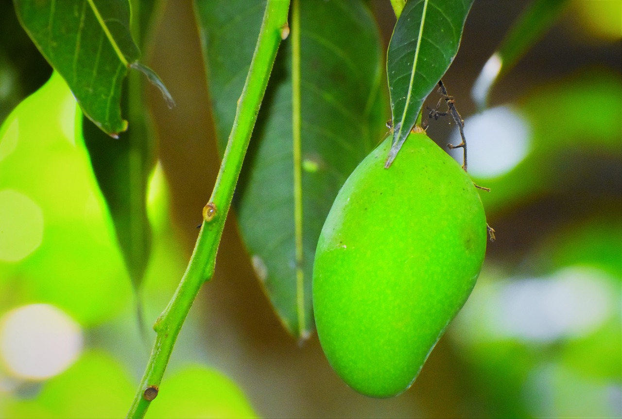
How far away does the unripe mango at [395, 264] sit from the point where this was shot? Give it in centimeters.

29.5 centimeters

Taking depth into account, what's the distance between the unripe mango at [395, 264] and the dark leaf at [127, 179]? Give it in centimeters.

15.1 centimeters

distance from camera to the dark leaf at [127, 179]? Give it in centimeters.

38.6 centimeters

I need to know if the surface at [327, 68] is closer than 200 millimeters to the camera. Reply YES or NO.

NO

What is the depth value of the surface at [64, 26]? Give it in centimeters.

31.1 centimeters

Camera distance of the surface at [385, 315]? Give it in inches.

11.7 inches

